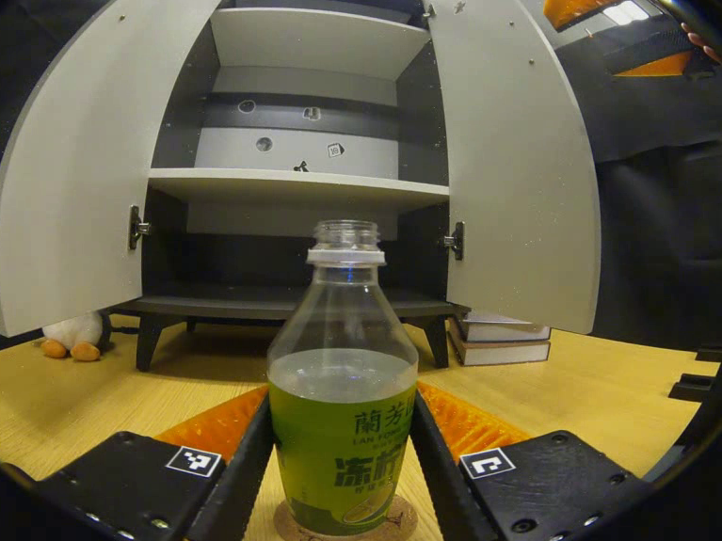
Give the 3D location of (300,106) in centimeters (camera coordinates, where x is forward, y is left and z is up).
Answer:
(58.2, 13.4, 42.2)

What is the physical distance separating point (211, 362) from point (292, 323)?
0.388 metres

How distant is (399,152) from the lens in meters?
0.646

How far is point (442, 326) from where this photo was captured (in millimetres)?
433

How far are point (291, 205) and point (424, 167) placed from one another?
0.265 meters

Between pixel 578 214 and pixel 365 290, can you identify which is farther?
pixel 578 214

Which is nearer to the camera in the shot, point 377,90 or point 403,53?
point 403,53

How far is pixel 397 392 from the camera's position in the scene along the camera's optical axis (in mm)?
101

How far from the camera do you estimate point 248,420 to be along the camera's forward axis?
10.3cm

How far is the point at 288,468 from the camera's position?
4.13 inches

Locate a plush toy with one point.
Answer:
(70,342)

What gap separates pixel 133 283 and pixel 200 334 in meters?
0.288

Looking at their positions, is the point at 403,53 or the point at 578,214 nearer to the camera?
the point at 578,214

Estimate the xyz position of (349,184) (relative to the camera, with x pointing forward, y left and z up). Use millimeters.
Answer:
(377, 14, 126)

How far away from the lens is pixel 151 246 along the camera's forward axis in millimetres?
342

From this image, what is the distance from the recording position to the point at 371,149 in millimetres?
645

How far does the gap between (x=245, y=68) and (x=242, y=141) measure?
0.236m

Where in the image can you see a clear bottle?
[343, 399]

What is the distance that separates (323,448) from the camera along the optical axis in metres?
0.096
